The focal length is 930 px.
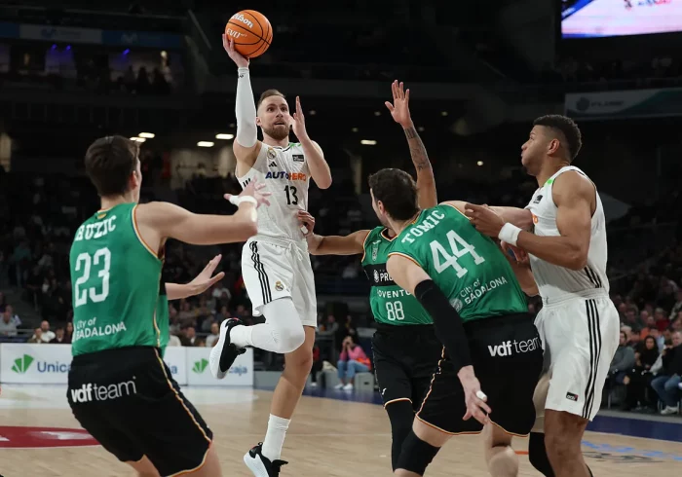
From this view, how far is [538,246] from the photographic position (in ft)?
15.3

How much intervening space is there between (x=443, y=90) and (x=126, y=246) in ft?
84.7

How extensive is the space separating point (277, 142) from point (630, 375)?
962 cm

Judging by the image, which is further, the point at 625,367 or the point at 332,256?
the point at 332,256

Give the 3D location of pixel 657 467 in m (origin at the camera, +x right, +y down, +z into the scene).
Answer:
(2.85, 2.07, 8.41)

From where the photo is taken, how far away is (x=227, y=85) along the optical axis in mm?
28109

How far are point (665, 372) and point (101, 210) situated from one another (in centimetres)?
1178

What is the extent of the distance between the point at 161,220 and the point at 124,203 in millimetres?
256

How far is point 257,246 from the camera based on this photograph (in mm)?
6789

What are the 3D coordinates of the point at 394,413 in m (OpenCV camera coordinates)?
(0.33, 1.08, 5.79)

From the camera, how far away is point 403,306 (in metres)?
6.06

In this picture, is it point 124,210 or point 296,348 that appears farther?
point 296,348

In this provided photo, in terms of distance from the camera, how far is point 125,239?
3930 millimetres

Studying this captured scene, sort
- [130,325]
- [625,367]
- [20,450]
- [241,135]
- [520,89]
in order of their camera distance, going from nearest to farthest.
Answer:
1. [130,325]
2. [241,135]
3. [20,450]
4. [625,367]
5. [520,89]

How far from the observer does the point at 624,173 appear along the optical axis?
3109 centimetres

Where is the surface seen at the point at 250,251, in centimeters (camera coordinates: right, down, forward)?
(-66, 10, 679)

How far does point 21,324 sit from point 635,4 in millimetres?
19018

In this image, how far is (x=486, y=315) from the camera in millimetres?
4719

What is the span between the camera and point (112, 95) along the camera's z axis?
2845cm

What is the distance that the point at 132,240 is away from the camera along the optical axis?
3926 mm

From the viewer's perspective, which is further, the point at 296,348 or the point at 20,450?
the point at 20,450

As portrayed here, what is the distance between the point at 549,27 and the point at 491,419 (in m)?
27.8

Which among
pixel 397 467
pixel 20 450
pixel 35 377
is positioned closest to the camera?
pixel 397 467
